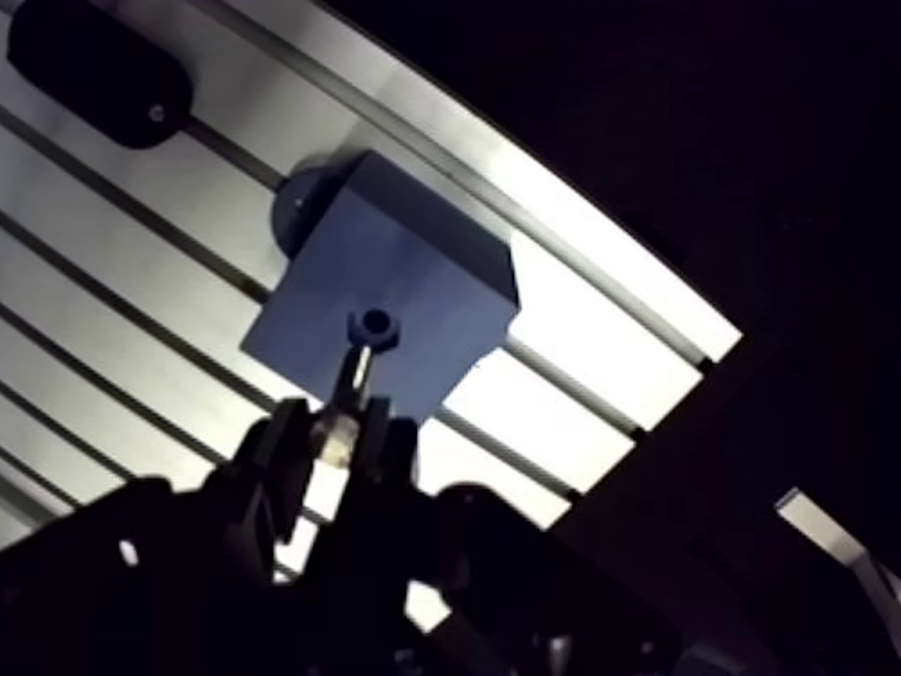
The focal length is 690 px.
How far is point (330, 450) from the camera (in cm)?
16.9
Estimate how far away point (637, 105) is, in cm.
112.0
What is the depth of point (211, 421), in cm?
34.6
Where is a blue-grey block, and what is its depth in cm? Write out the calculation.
Location: (398, 256)
Edge pixels: (303, 247), (478, 361)
Apparent size = √((478 − 303)² + (361 − 247)²) = 209 px
Physical size ≈ 7.3 cm
Depth = focal length × physical size ÷ apparent size = 690 × 7.3 ÷ 209 = 24.1 cm
